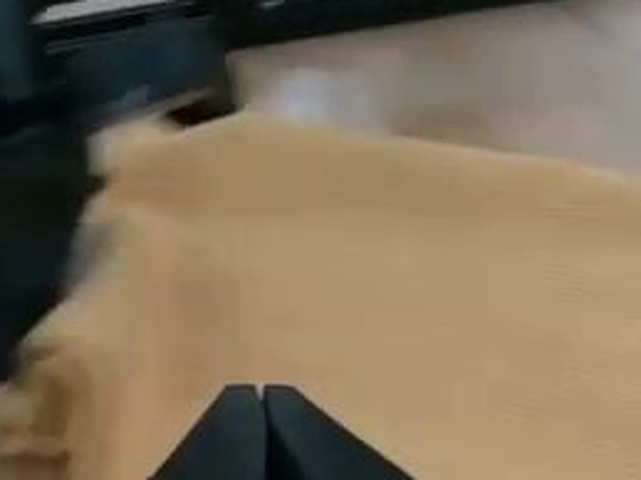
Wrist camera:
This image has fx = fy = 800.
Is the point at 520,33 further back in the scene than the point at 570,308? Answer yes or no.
yes
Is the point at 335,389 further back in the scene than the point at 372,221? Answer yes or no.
no
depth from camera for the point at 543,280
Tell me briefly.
Somewhere near 30.1 cm.
